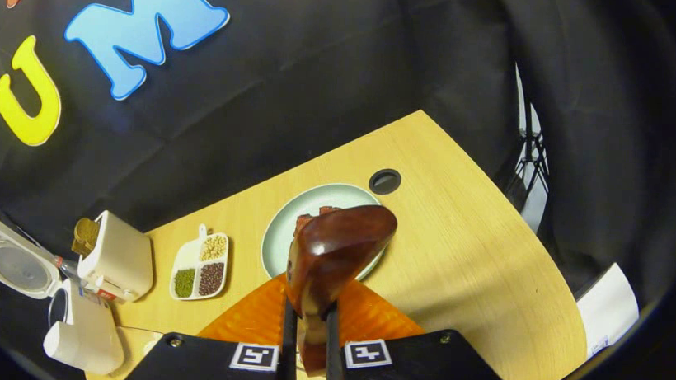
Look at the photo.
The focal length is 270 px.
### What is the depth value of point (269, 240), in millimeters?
~408 millimeters

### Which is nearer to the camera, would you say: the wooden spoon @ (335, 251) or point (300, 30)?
the wooden spoon @ (335, 251)

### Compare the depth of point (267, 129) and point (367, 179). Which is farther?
point (267, 129)

